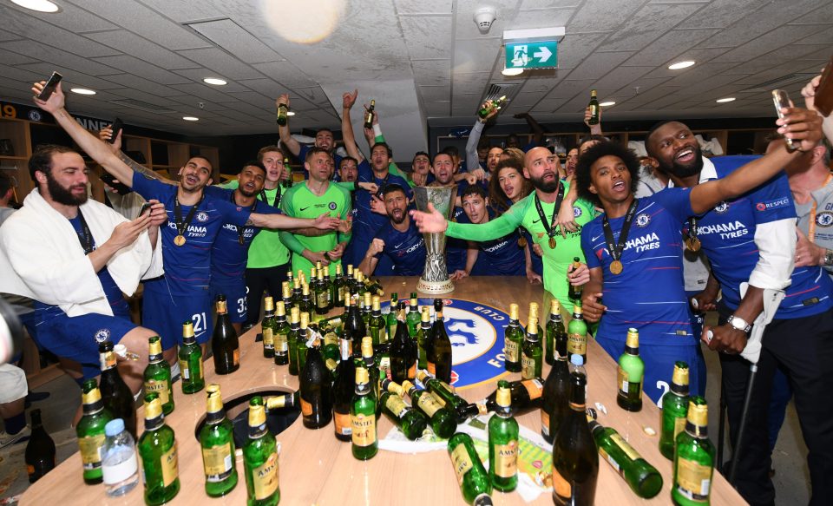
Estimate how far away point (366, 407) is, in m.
1.117
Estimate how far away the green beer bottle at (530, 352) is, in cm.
153.1
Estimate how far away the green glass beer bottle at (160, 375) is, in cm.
139.2
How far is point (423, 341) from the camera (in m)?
1.616
